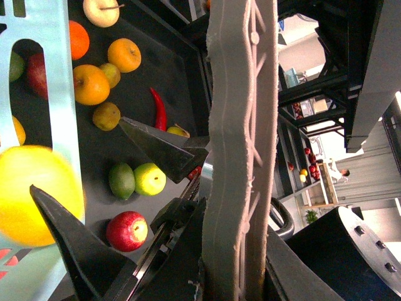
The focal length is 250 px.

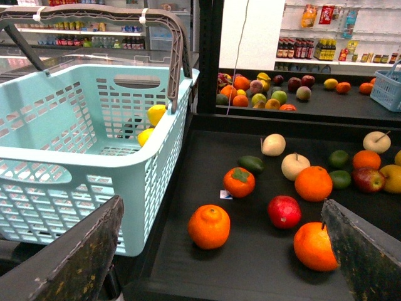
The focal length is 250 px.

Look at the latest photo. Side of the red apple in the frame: right.
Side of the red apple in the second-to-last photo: left.
